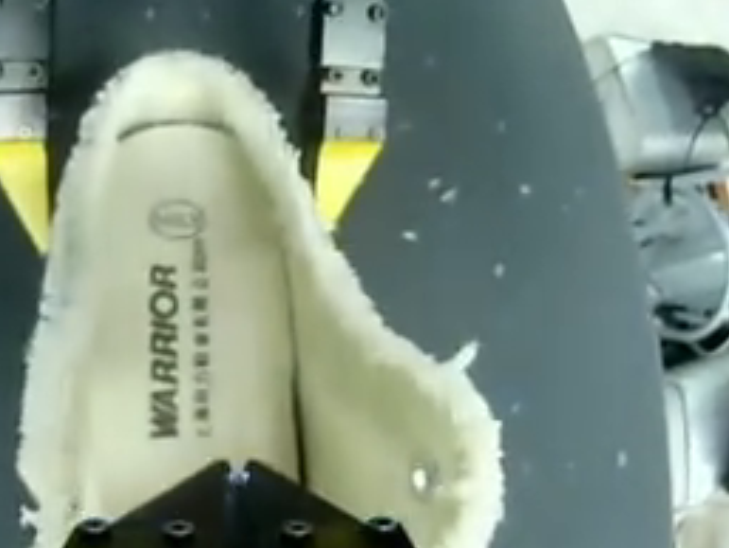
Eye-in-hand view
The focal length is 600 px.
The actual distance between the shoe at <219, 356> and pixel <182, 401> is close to 18 mm.
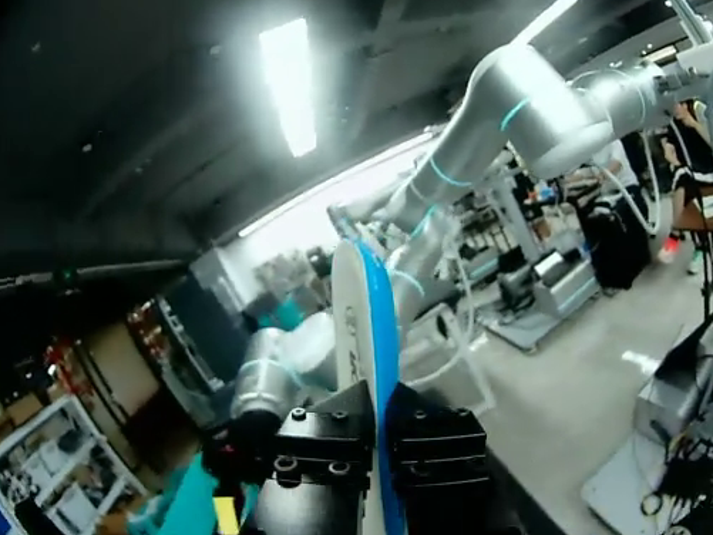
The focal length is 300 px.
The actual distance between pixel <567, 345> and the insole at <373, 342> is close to 1833 mm.
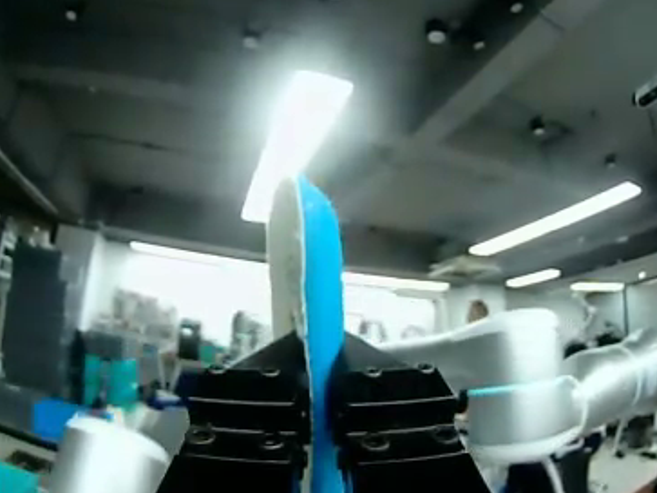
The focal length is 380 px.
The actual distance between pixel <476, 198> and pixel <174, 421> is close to 3330 mm.
